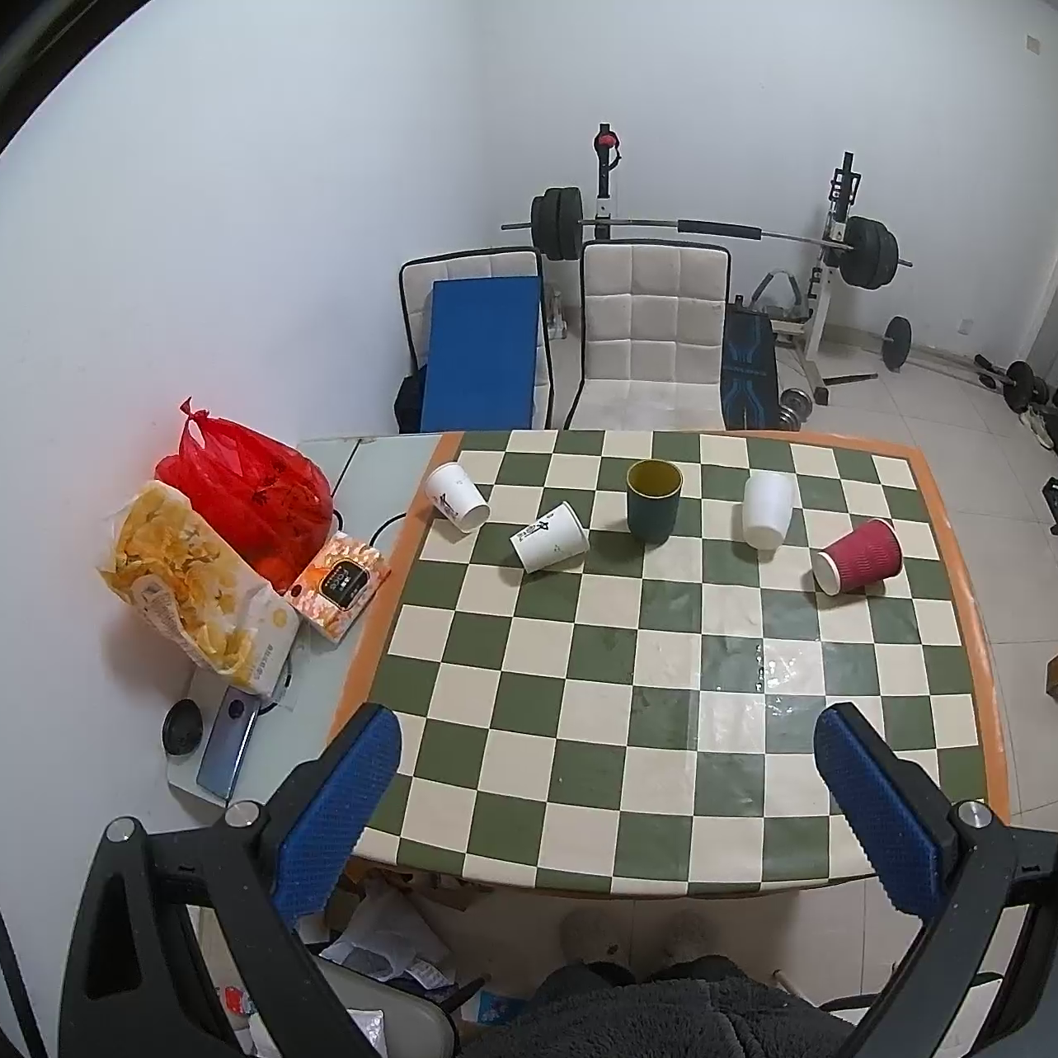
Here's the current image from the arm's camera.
Prompt: Is the red cup @ x=869, y=554 on the right-hand or left-hand side of the white cup @ x=452, y=491 in this picture? Format: JSON
Response: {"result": "right"}

Prompt: What camera-frame translation would place the green cup @ x=653, y=480 exactly where the red cup @ x=869, y=554 is (left/right, up/down, forward/back)? (Unit: cm) Roughly is fine. Use signs: + is right and down and forward. Format: JSON
Response: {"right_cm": 29, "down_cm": 10, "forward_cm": -5}

Prompt: Check this for me: is the green cup @ x=653, y=480 narrower than 4 centimetres? Format: JSON
Response: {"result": false}

